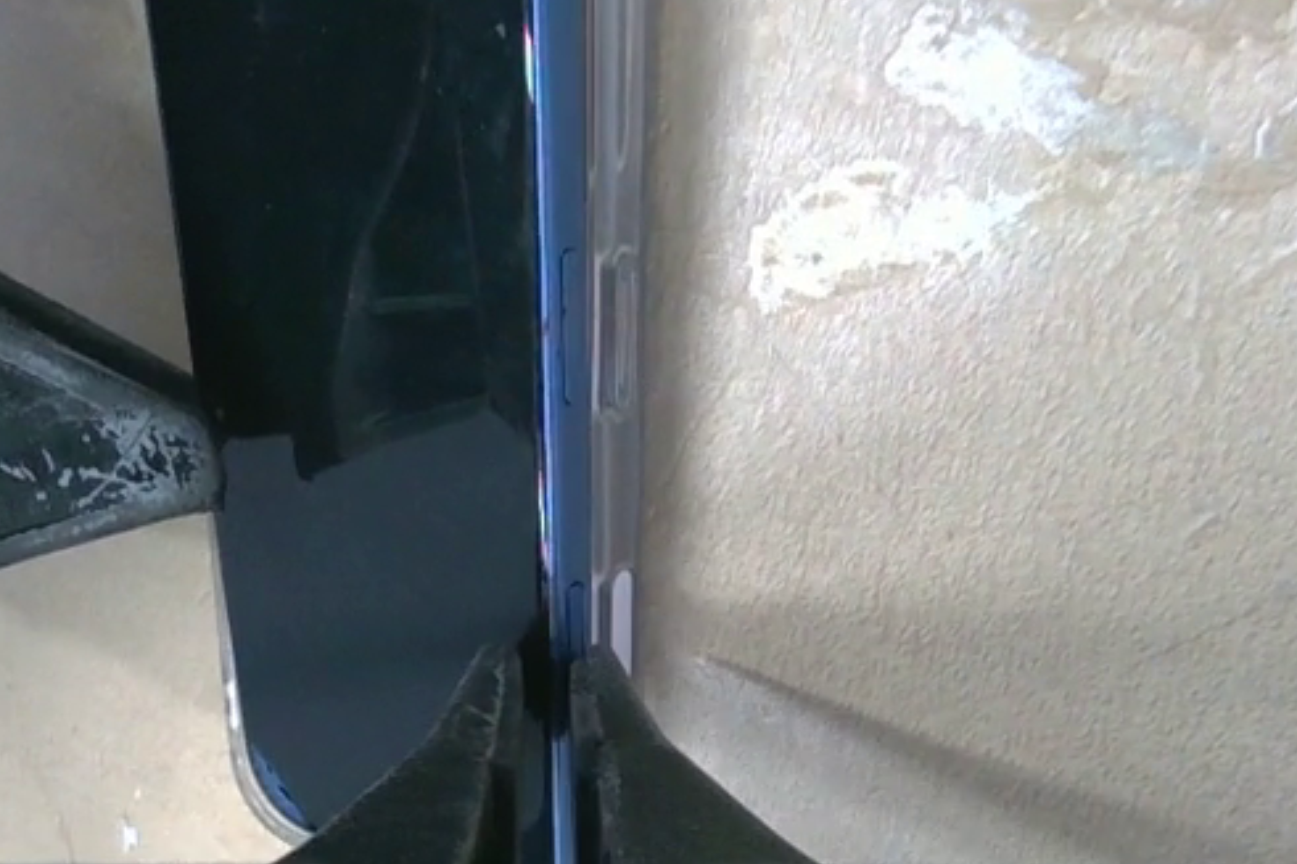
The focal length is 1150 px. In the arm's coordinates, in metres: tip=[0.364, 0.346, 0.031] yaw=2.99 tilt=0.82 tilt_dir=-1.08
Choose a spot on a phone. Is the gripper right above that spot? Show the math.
Phone: at (363, 17)
Going straight down, the gripper lands at: (617, 628)
Error right in the image ≈ -0.025 m
Error up in the image ≈ 0.080 m
Image right, in the arm's axes = (cos(yaw), sin(yaw)) = (cos(2.99), sin(2.99)) = (-0.989, 0.151)
Image up, in the arm's axes = (-sin(yaw), cos(yaw)) = (-0.151, -0.989)
Move = error right × image right + error up × image up = -0.025 × (-0.989, 0.151) + 0.080 × (-0.151, -0.989) = (0.013, -0.083) m
Target = tip + move = (0.364, 0.346) + (0.013, -0.083) = (0.377, 0.263) m
Distance to move = √(0.013² + (-0.083)²) = 0.084 m
Lined up (within 0.02 m)? 0.084 ≥ 0.02, so no
